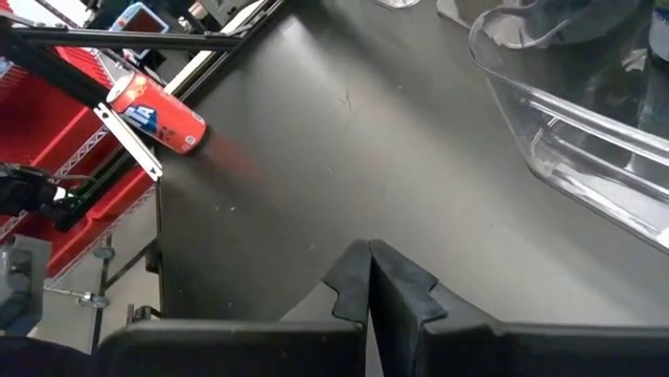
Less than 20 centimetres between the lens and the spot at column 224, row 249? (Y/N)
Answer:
N
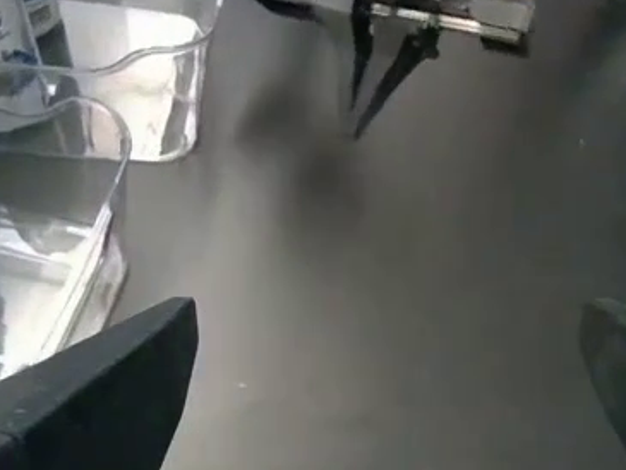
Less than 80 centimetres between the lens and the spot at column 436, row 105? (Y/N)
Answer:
Y
